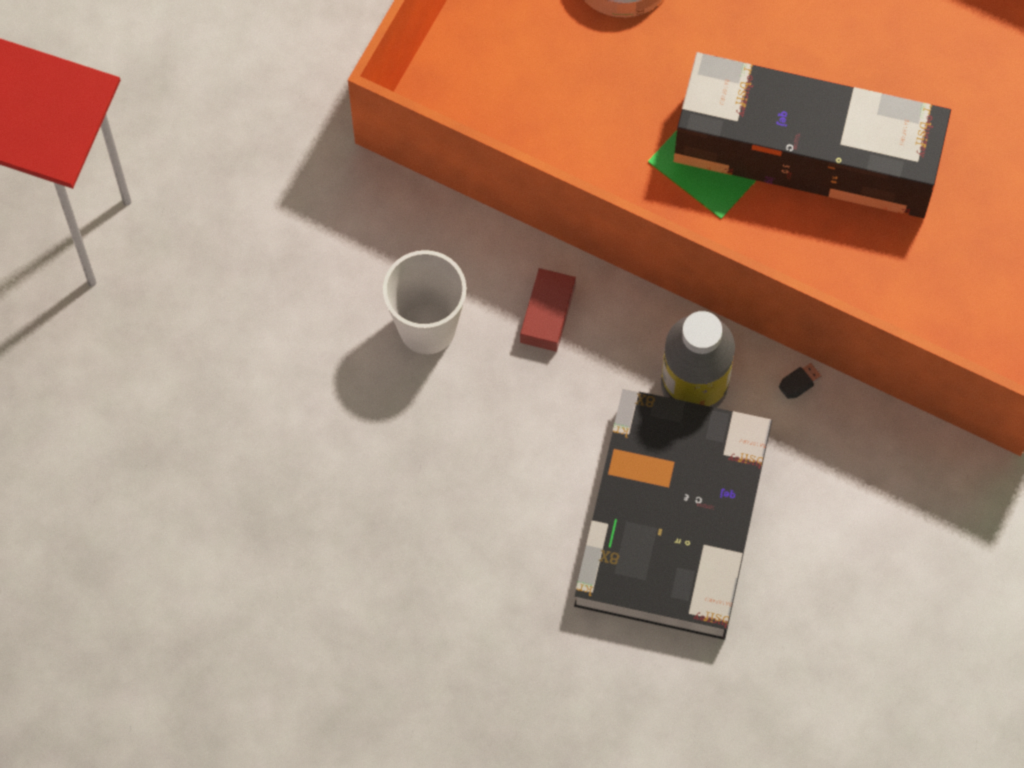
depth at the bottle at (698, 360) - 2.45 meters
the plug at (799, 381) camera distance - 2.54 meters
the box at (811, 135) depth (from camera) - 2.54 meters
